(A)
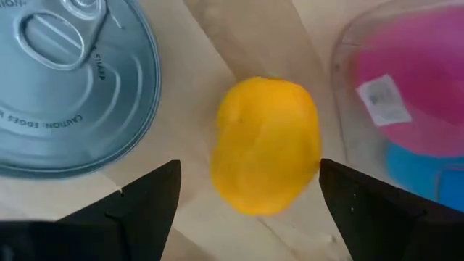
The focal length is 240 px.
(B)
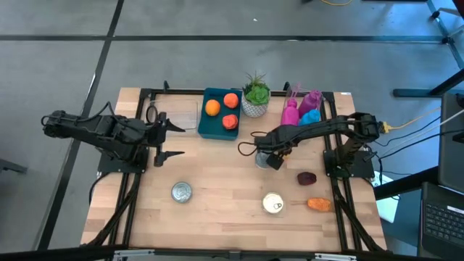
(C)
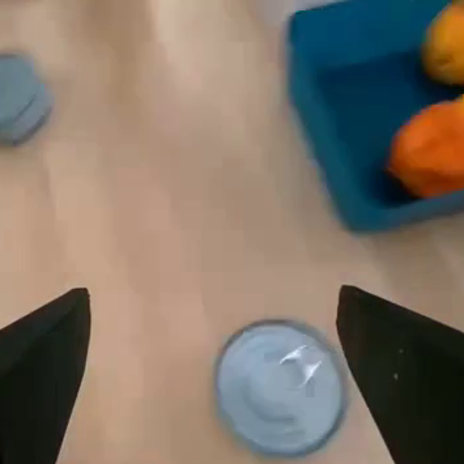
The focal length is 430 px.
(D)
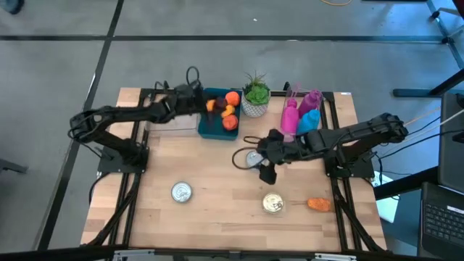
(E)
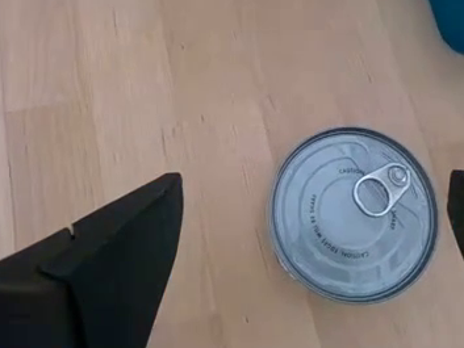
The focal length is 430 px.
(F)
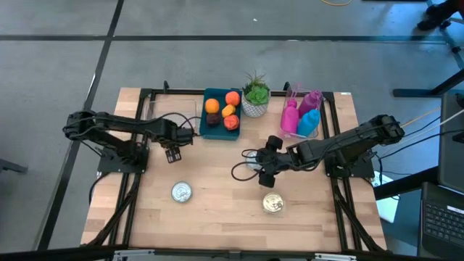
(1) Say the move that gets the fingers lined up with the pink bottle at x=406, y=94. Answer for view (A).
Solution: 78 mm to the right, then 31 mm up.
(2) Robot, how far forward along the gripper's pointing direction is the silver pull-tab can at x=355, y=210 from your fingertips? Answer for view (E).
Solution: Roughly 87 mm.
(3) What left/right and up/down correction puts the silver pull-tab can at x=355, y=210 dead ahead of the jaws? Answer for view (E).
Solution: 27 mm to the right, then 62 mm down.
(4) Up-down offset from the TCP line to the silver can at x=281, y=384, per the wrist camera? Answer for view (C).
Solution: 134 mm down.
